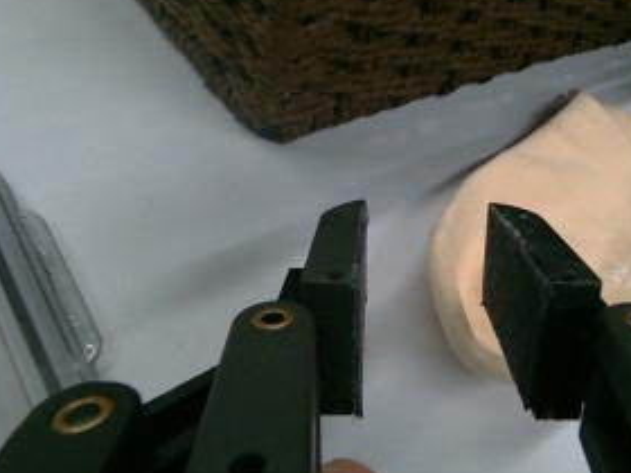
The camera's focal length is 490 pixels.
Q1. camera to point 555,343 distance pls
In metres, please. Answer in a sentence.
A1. Point 555,343 is at a depth of 0.069 metres.

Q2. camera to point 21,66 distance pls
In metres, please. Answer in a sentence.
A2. Point 21,66 is at a depth of 0.156 metres.

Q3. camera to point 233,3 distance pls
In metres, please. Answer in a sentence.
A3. Point 233,3 is at a depth of 0.138 metres.

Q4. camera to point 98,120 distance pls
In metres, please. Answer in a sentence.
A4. Point 98,120 is at a depth of 0.149 metres.

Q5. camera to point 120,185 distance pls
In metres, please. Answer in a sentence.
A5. Point 120,185 is at a depth of 0.137 metres.

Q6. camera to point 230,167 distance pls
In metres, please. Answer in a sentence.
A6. Point 230,167 is at a depth of 0.149 metres.

